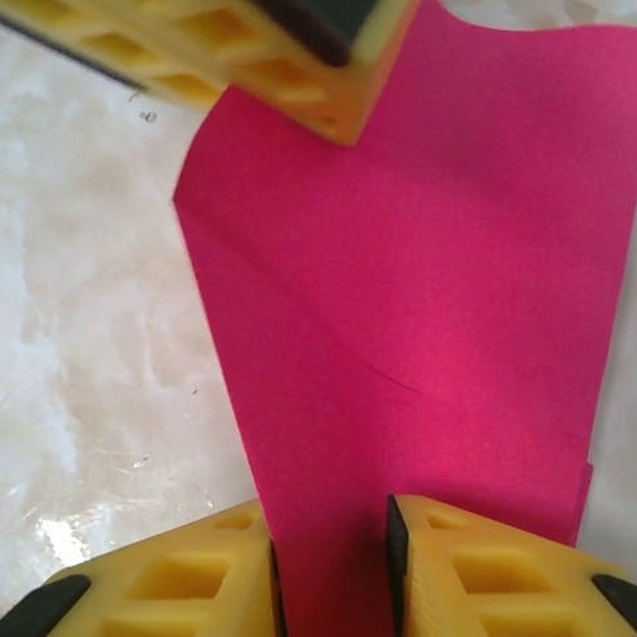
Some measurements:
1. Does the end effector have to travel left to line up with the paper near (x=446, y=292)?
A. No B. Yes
A. No
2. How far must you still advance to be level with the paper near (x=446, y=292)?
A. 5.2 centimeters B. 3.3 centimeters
B. 3.3 centimeters
